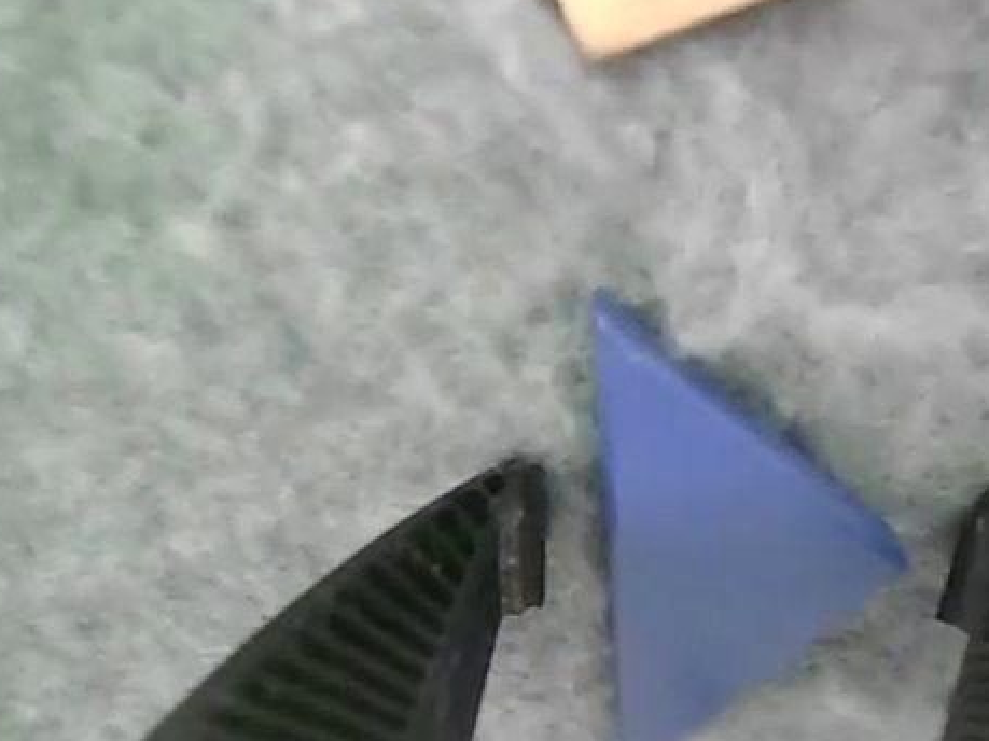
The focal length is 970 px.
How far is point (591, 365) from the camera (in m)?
0.107
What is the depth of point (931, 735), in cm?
13.0
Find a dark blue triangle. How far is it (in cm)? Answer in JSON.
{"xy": [729, 539], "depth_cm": 10.9}
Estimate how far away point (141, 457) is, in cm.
11.5
